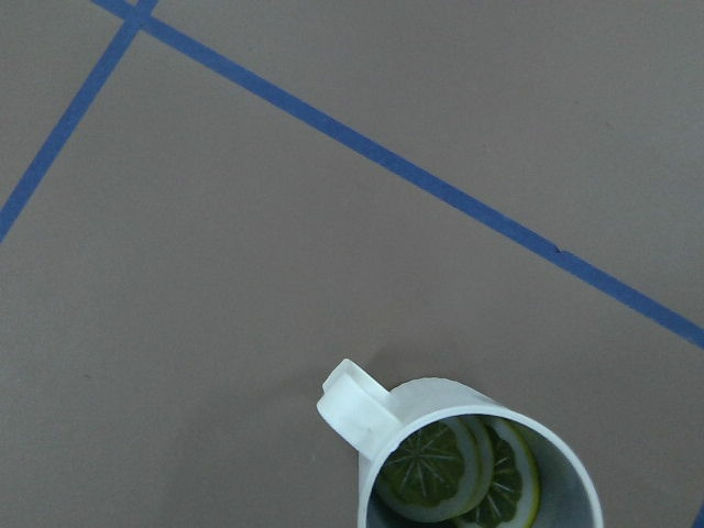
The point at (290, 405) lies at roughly 0.269 meters from the camera.
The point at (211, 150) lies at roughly 0.280 meters from the camera.
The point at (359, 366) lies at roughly 0.270 meters from the camera.
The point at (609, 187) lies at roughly 0.279 meters from the camera.
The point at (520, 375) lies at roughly 0.271 meters from the camera.
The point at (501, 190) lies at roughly 0.279 meters from the camera.
